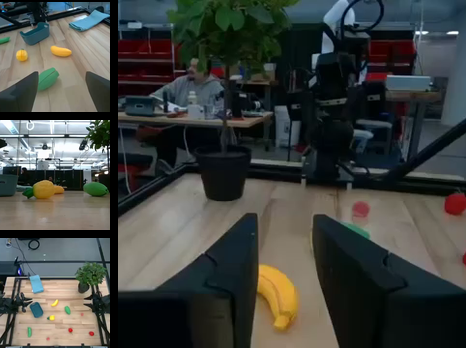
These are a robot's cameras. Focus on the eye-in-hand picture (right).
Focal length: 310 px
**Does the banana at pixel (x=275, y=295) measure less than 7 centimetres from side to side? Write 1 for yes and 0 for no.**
1

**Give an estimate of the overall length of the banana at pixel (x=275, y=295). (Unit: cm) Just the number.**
7.7

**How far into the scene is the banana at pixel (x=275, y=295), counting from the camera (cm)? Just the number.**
33.8

